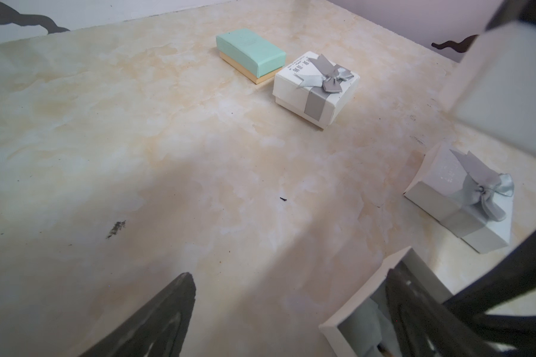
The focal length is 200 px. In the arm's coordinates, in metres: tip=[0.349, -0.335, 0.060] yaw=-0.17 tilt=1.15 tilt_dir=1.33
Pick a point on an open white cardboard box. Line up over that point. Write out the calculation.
Open white cardboard box: at (334, 327)
Going straight down, the gripper lands at: (278, 299)
Offset right in the image ≈ 0.031 m
Offset up in the image ≈ -0.015 m
Image right, in the arm's axes = (cos(yaw), sin(yaw)) = (cos(-0.17), sin(-0.17)) = (0.986, -0.169)
Image up, in the arm's axes = (-sin(yaw), cos(yaw)) = (0.169, 0.986)
Move = offset right * image right + offset up * image up = 0.031 * (0.986, -0.169) + (-0.015) * (0.169, 0.986) = (0.028, -0.020) m
Target = tip + move = (0.349, -0.335) + (0.028, -0.020) = (0.377, -0.355) m
Length of the move = sqrt(0.028^2 + (-0.020)^2) = 0.034 m
Already lined up (within 0.02 m)? 0.034 >= 0.02, so no
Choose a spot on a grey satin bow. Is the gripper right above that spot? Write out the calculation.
Grey satin bow: at (484, 192)
Going straight down, the gripper lands at: (278, 299)
Offset right in the image ≈ 0.177 m
Offset up in the image ≈ 0.074 m
Image right, in the arm's axes = (cos(yaw), sin(yaw)) = (cos(-0.17), sin(-0.17)) = (0.986, -0.169)
Image up, in the arm's axes = (-sin(yaw), cos(yaw)) = (0.169, 0.986)
Move = offset right * image right + offset up * image up = 0.177 * (0.986, -0.169) + 0.074 * (0.169, 0.986) = (0.187, 0.043) m
Target = tip + move = (0.349, -0.335) + (0.187, 0.043) = (0.536, -0.292) m
Length of the move = sqrt(0.187^2 + 0.043^2) = 0.192 m
Lined up (within 0.02 m)? 0.192 >= 0.02, so no
